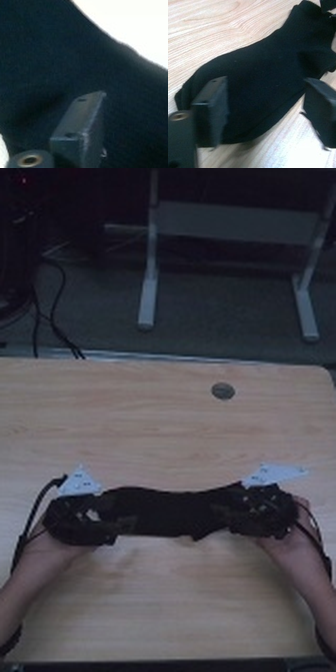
> Depth of the spot at pixel (128, 80) from the viewer? Answer in mm.
About 156 millimeters
> Is it the spot at pixel (97, 134) or the sock at (148, 134) that's farther from the camera?
The sock at (148, 134)
> Which is nearest the camera out of the spot at pixel (134, 15) and the spot at pixel (136, 95)?
The spot at pixel (136, 95)
> Depth to the spot at pixel (17, 63), please. Answer in mm.
About 179 millimeters
> distance the sock at (148, 134) and the spot at pixel (134, 15)
Answer in mm.
About 102 millimeters
